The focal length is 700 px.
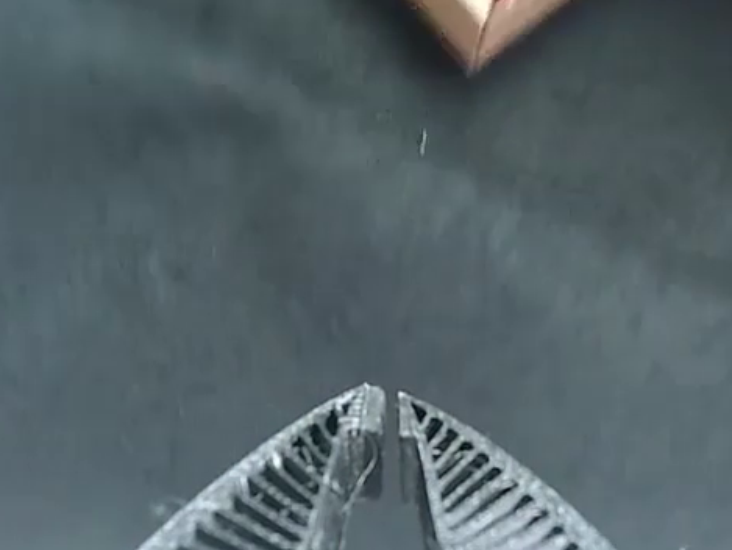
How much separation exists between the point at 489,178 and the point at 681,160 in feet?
0.287

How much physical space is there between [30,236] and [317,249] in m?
0.112

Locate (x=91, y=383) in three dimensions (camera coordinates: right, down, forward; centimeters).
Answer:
(-10.5, 4.2, 28.1)

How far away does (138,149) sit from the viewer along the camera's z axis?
0.994 ft

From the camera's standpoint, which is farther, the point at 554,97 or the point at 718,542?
the point at 554,97

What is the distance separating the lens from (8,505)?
10.64 inches

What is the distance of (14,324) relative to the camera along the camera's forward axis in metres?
0.286

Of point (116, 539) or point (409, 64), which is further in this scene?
point (409, 64)

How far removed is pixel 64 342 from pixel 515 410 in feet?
0.584

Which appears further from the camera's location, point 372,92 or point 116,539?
point 372,92

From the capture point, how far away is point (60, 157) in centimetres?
30.2

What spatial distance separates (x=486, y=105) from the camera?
1.017ft

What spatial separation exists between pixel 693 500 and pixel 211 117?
0.253m

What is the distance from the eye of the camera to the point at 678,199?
30.0 centimetres

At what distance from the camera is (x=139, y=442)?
0.275m

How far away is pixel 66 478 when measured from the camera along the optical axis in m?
0.272

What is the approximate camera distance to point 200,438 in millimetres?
276

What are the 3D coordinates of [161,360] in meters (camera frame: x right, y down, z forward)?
(-0.079, 0.033, 0.283)

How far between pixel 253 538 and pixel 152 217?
21.8 centimetres

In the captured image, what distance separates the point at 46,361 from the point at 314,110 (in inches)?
5.76

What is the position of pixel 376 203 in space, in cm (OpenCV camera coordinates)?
(0.5, -3.0, 29.9)
